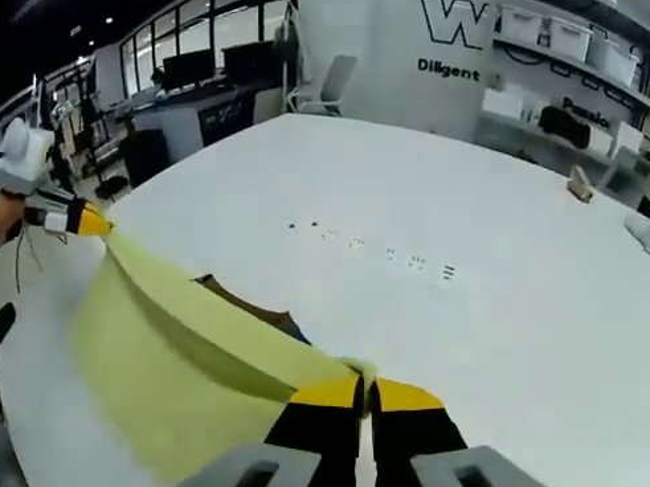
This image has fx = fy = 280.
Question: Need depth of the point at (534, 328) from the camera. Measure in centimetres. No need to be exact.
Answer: 24 centimetres

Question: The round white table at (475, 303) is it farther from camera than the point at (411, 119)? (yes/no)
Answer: no

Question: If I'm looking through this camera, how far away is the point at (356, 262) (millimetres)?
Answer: 342 millimetres

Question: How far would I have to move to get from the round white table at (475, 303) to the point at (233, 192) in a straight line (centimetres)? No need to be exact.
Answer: 44 centimetres

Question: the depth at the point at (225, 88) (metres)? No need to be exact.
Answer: 1.99 metres

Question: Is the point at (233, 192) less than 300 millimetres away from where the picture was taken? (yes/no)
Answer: no

